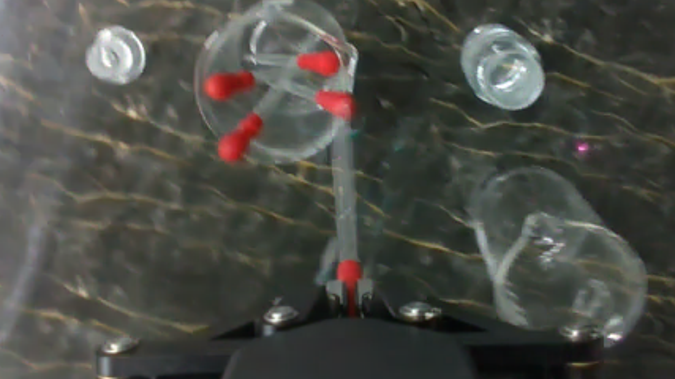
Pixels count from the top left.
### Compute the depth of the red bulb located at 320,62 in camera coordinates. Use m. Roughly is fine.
0.40 meters

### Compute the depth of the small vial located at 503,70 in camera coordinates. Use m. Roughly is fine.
0.44 meters

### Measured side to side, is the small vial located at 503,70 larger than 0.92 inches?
Yes

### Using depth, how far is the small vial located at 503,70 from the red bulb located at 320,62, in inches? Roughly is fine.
5 inches

